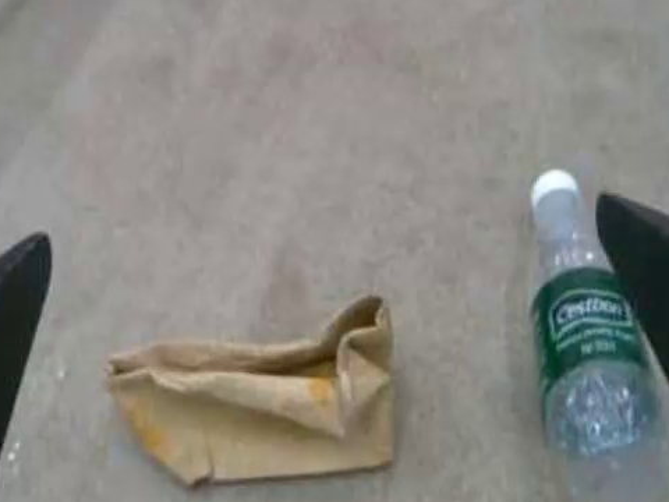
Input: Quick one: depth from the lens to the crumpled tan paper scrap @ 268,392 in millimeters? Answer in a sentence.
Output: Its depth is about 415 mm.
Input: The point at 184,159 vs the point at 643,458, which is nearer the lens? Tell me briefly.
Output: Closer: the point at 643,458
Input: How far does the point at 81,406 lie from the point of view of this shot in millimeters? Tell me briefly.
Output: About 489 mm.
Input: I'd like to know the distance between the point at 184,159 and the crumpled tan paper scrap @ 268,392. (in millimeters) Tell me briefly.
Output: 274 mm
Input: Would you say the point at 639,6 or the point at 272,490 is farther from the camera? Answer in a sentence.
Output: The point at 639,6 lies farther out.
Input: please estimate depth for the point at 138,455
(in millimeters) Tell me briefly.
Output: About 460 mm.
